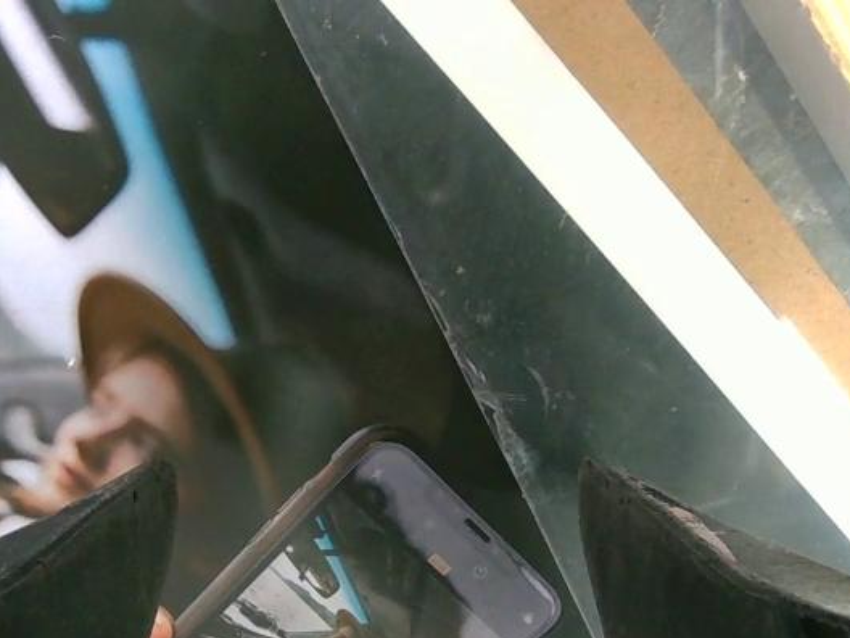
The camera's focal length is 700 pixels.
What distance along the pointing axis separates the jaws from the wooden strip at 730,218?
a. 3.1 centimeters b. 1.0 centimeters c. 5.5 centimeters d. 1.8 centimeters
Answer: a. 3.1 centimeters
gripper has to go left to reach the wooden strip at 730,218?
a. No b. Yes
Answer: a. No
